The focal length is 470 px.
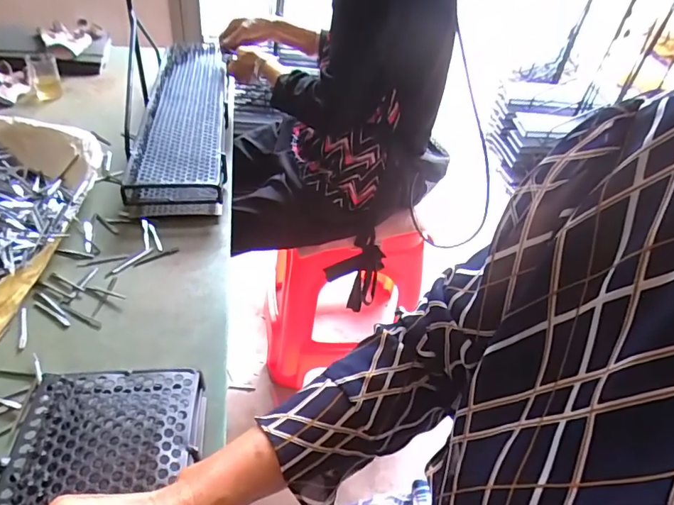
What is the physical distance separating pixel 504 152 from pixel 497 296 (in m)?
2.136

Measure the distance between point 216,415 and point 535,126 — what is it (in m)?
2.092

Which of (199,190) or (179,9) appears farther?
(179,9)

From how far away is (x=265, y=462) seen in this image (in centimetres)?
31.7

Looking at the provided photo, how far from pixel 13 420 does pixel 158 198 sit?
14.64 inches

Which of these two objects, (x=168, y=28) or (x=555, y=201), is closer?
(x=555, y=201)

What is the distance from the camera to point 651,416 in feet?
0.688

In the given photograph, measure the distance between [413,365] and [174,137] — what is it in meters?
0.658

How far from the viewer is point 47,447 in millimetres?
376

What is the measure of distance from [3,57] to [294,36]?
71.0 cm

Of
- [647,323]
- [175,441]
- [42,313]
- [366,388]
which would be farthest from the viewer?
[42,313]

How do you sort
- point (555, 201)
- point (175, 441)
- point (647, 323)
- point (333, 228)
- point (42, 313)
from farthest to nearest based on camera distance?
1. point (333, 228)
2. point (42, 313)
3. point (175, 441)
4. point (555, 201)
5. point (647, 323)

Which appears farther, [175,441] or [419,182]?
[419,182]

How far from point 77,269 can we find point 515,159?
2.018 meters

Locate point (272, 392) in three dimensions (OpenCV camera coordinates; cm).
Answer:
(-17.6, 37.9, 125.8)

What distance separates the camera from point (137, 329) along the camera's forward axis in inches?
22.88

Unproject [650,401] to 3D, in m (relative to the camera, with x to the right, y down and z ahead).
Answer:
(0.137, 0.065, 0.211)

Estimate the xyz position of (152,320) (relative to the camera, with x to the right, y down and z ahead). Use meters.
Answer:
(-0.238, 0.088, 0.594)

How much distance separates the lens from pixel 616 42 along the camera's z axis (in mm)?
2042

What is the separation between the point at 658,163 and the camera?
22.3cm

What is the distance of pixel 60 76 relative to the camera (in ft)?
3.561

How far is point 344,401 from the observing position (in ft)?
1.146

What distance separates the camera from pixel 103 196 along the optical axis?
2.555ft
